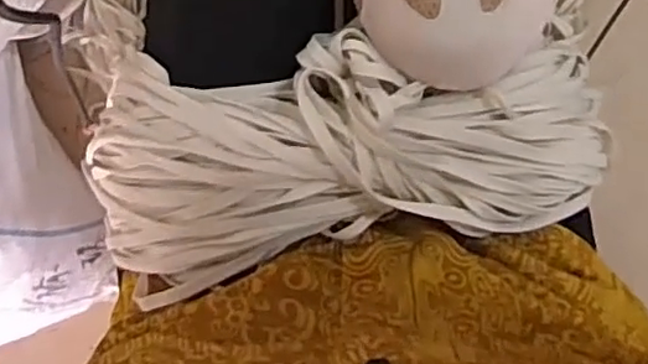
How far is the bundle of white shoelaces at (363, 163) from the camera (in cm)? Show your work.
Endpoints: (91, 190), (589, 87)
Real size ≈ 29.3 cm
Apparent size = √((589 - 91)² + (190 - 87)²) = 509 px
Focal length ≈ 750 px
Distance from the camera = focal length × real size / apparent size = 750 × 29.3 / 509 = 43.2 cm
